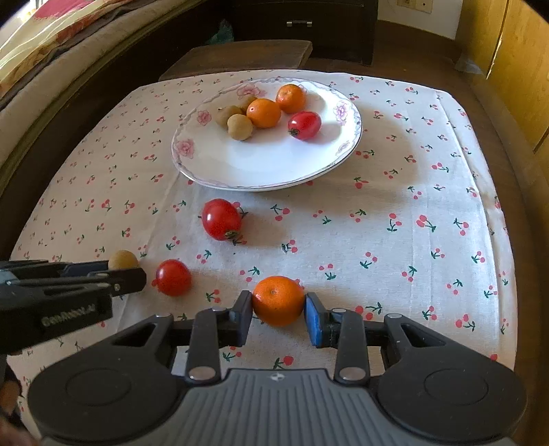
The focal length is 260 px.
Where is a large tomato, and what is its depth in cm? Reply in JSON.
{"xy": [222, 220], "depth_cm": 18.8}
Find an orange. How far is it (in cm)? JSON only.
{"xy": [277, 299], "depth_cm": 13.6}
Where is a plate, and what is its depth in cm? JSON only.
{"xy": [271, 160], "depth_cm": 23.6}
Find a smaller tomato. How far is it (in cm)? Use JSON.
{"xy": [304, 124], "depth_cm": 22.7}
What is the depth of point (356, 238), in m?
0.193
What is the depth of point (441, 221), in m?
0.188
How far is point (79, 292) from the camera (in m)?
0.092
